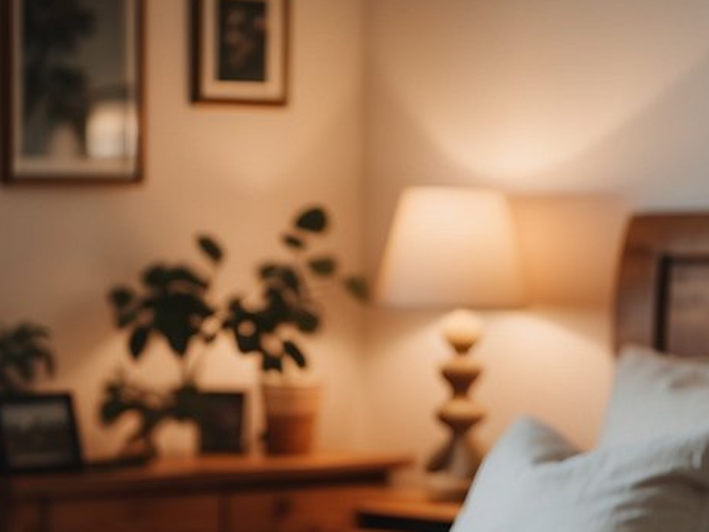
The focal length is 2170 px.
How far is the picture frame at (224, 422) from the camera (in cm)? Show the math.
Edges: (220, 390), (220, 455)
Actual size: about 14.5 cm
Size in the image = 455 - 390 = 65 px
Depth = focal length * actual size / size in the image = 2170 * 14.5 / 65 = 484.1 cm
